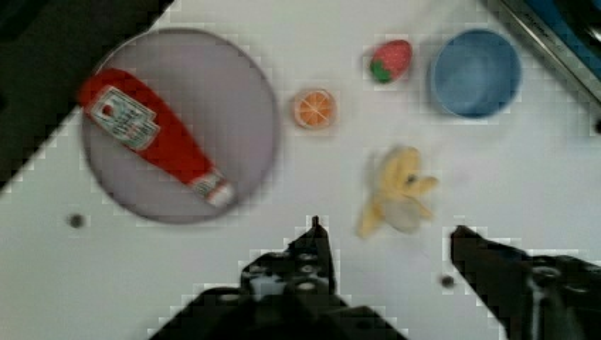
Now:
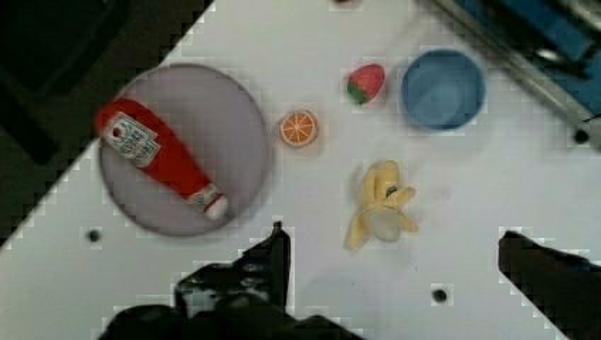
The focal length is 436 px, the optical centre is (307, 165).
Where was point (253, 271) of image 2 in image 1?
on the gripper
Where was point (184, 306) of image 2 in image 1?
on the gripper
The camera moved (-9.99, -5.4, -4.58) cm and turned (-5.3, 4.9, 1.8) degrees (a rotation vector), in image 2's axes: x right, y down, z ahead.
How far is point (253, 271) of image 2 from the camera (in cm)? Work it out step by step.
Match in image 1: it moves with the camera, so can't triangulate
Depth by eye ≈ 12.1 cm
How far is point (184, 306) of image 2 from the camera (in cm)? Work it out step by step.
Match in image 1: it moves with the camera, so can't triangulate
Depth by eye ≈ 10.1 cm
